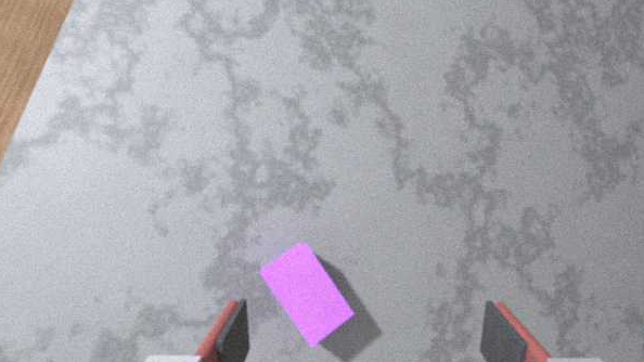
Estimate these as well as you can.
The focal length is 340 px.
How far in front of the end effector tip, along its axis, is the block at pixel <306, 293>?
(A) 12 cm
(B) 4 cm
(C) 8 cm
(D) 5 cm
C
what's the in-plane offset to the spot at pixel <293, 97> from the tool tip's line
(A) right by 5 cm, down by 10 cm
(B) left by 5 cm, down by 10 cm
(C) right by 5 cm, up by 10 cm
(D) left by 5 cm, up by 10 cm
D
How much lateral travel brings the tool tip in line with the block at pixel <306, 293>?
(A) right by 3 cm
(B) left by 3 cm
B
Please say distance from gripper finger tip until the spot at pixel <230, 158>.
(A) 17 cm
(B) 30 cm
A
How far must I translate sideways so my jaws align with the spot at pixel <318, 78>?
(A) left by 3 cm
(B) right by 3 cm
A
